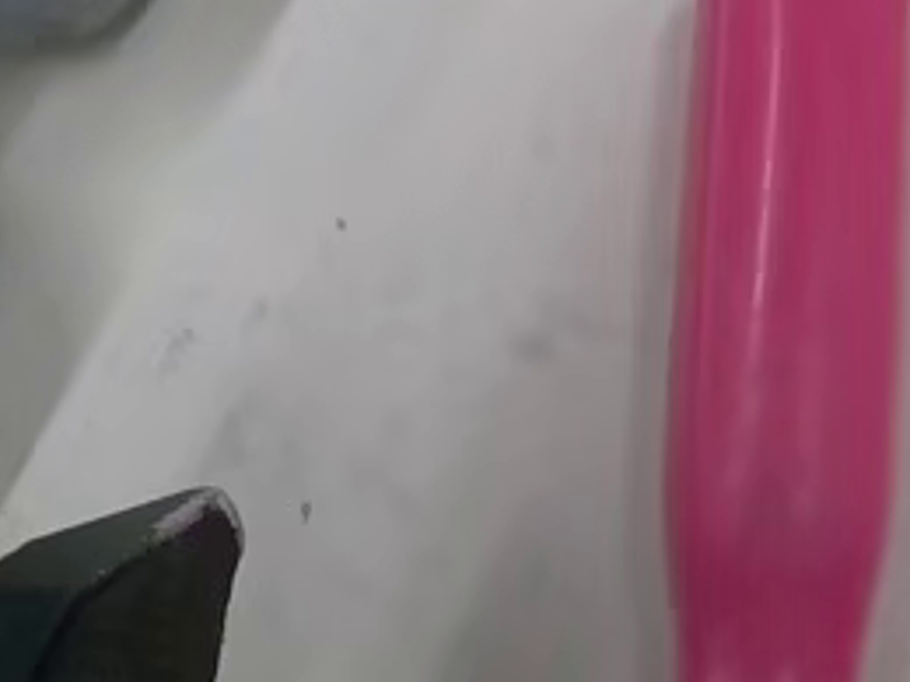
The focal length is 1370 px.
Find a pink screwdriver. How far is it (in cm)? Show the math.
Location: (782, 368)
Opposite edges: (674, 587), (870, 597)
Apparent size = sqrt((870 - 674)^2 + (597 - 587)^2) = 196 px
Physical size ≈ 1.7 cm
Depth = focal length * physical size / apparent size = 1370 * 1.7 / 196 = 11.9 cm
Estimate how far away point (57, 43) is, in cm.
14.1
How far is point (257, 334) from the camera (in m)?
0.136
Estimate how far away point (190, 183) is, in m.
0.139
